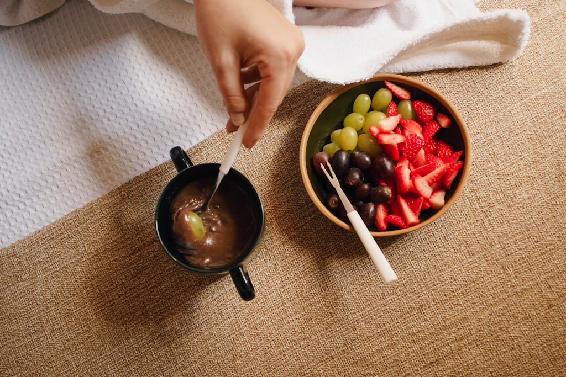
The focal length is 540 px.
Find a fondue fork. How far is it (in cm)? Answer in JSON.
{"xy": [362, 231], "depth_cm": 55.8}
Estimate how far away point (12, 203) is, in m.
0.649
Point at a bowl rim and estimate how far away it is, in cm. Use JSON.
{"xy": [404, 81], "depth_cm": 59.6}
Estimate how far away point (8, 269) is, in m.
0.649
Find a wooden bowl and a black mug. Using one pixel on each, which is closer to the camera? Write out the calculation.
Wooden bowl: at (343, 108), depth ≈ 62.3 cm
Black mug: at (165, 216), depth ≈ 55.5 cm
Compare the depths: 55.5 < 62.3
Closer: black mug
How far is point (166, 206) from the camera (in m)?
0.554
